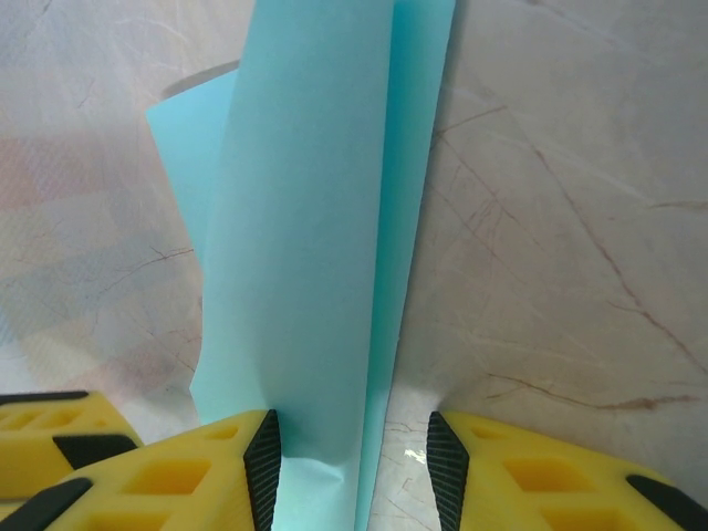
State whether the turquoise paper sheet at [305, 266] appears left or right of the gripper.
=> Pretty sure it's left.
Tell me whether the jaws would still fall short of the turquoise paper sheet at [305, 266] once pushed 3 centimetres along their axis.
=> no
